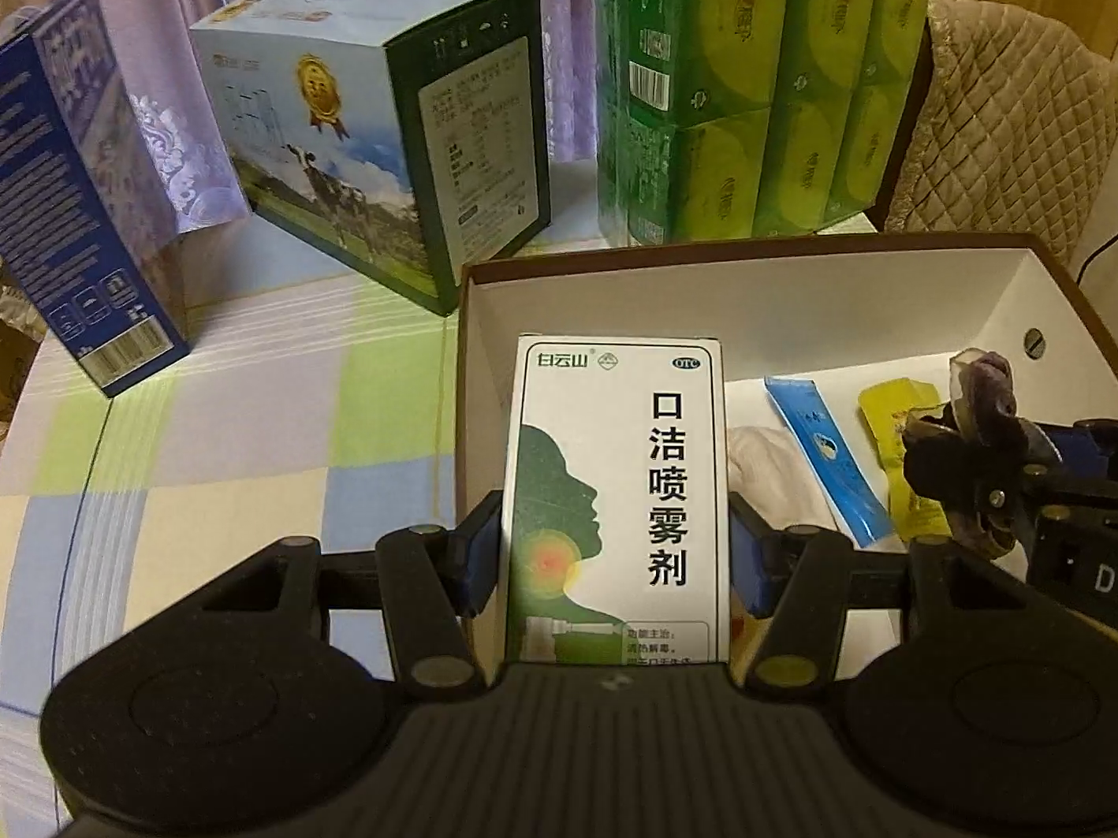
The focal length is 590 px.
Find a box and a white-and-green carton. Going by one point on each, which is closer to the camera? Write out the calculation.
Box: pixel (378, 105), depth ≈ 27.3 cm
White-and-green carton: pixel (615, 567), depth ≈ 12.9 cm
Depths: 12.9 < 27.3
Answer: white-and-green carton
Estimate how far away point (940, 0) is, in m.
0.402
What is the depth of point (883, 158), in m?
0.453
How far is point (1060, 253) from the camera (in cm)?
64.9
